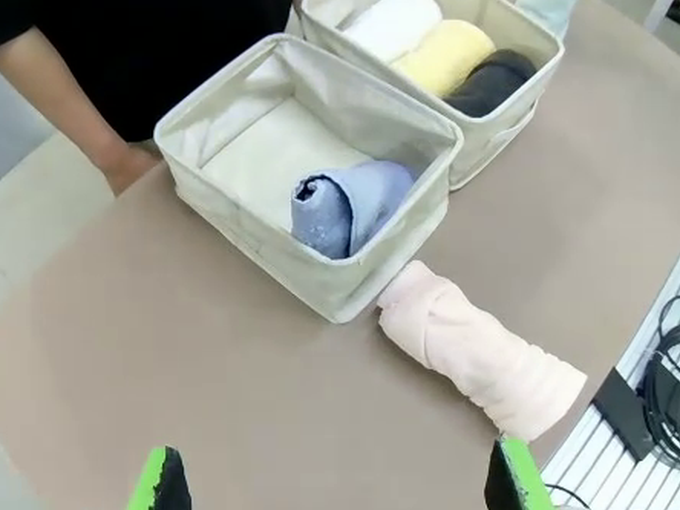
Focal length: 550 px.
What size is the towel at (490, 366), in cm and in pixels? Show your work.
Actual size ≈ 22.3 cm
Endpoints: (384, 292), (561, 416)
Apparent size = √((561 - 384)² + (416 - 292)²) = 216 px
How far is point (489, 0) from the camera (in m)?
0.637
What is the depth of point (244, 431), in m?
0.574
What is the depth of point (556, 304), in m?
0.627
